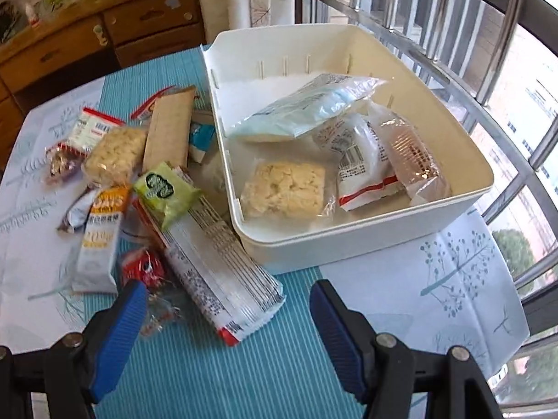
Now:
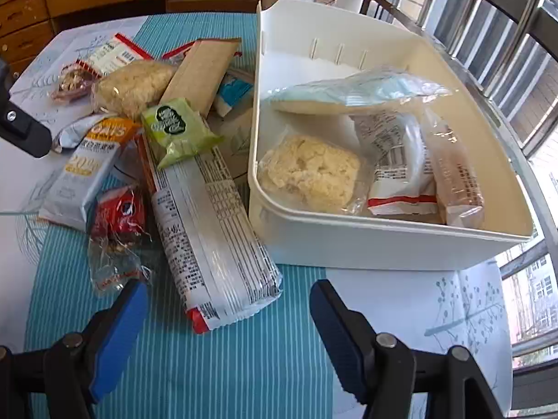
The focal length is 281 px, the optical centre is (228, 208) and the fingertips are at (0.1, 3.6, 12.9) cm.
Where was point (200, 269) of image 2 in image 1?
[218, 298]
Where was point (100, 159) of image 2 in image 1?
[110, 230]
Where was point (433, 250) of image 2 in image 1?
[408, 226]
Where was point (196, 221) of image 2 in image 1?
[204, 262]
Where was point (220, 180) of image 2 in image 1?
[213, 224]
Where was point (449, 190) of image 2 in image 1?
[405, 171]
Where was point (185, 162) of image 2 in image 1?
[181, 217]
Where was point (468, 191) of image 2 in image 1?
[422, 166]
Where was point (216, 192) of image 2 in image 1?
[213, 235]
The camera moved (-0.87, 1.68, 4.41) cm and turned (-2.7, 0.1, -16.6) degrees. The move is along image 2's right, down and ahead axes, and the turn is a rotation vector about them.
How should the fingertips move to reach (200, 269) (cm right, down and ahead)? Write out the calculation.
Match in image 1: (218, 298)
Lens distortion: small
Without the rotation = (218, 298) rotated by (2.7, -0.1, 16.6) degrees = (195, 277)
Parallax in y = 277 − 269 = 8 px, too small to triangulate
Depth ≈ 15.8 cm
Right of the camera = (x − centre x) × depth / focal length = (200 − 228) × 15.8 / 281 = -1.6 cm
Down from the camera = (y − centre y) × depth / focal length = (269 − 208) × 15.8 / 281 = 3.4 cm
From the fingertips = (right, down, depth) − fingertips = (-1.6, 3.4, 15.8) − (0.1, 3.6, 12.9) = (-1.7, -0.2, 2.9) cm
Is that point where the fingertips would close? no
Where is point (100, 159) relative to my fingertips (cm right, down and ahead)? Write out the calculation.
Match in image 1: (110, 230)
Lens distortion: too large to triangulate
Depth ≈ 22.2 cm
Right of the camera ≈ -11.0 cm
Down from the camera ≈ -4.2 cm
From the fingertips = (right, down, depth) − fingertips = (-11.0, -4.2, 22.2) − (0.1, 3.6, 12.9) = (-11.1, -7.8, 9.3) cm
Is that point where the fingertips would close? no
